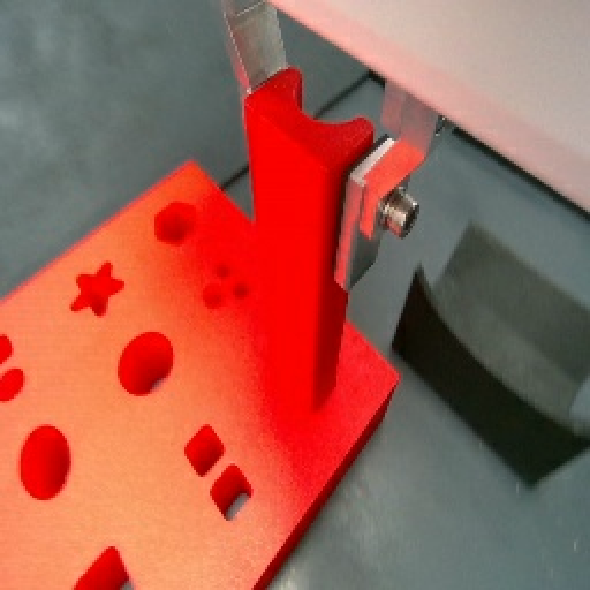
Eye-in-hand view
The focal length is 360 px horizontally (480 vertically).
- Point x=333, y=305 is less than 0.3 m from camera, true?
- Yep
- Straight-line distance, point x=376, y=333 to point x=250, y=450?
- 0.140 m
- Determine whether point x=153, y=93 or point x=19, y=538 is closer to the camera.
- Point x=19, y=538
